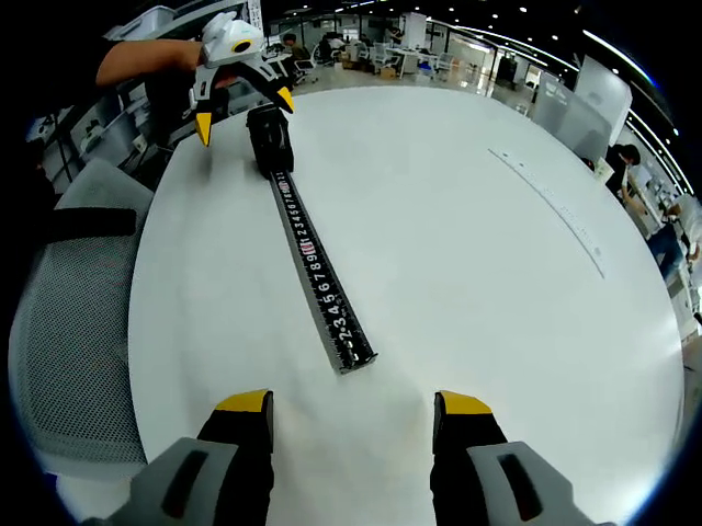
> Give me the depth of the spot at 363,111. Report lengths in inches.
14.5 inches
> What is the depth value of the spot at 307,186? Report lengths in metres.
0.243 metres
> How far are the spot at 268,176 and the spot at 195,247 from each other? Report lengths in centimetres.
12.1 centimetres
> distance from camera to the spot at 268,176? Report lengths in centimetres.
25.2 centimetres
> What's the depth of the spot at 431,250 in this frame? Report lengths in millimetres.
201 millimetres
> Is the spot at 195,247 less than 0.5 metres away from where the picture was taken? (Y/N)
Y
